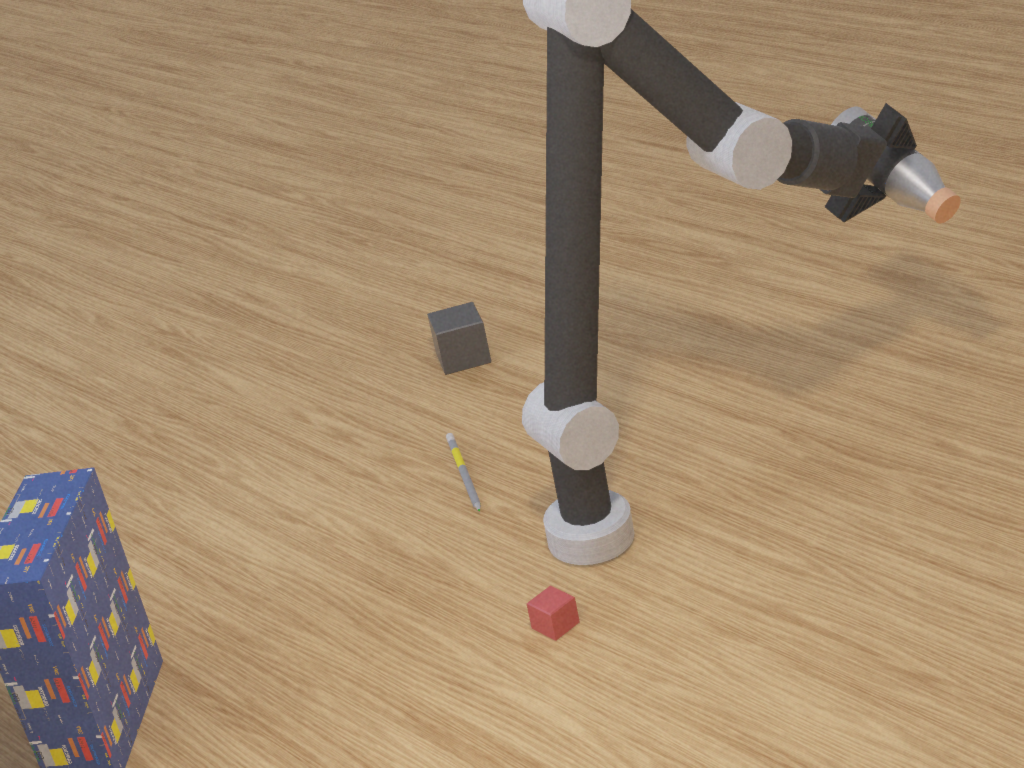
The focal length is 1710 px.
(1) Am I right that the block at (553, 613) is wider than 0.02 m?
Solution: Yes.
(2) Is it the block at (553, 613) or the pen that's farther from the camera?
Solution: pen
